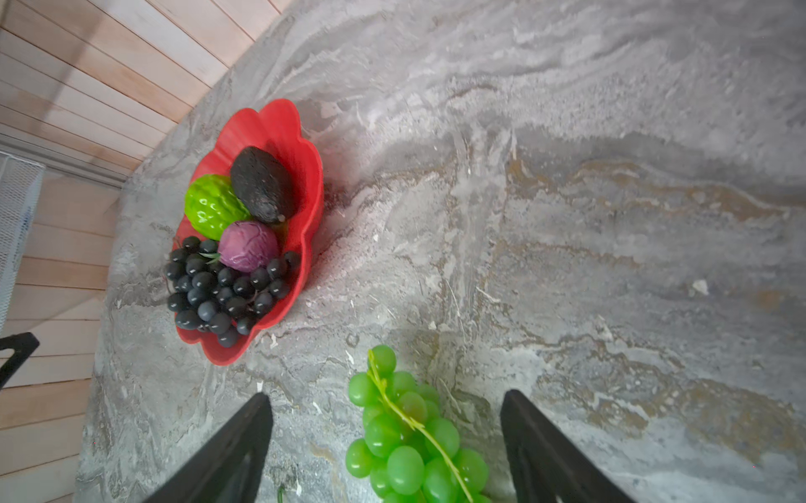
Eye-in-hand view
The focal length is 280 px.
If this photo were flipped horizontally, which side would the purple-pink ball be on, left or right?
A: left B: right
B
If the camera panned right, would the purple-pink ball's distance from the centre of the view grow?
A: no B: yes
B
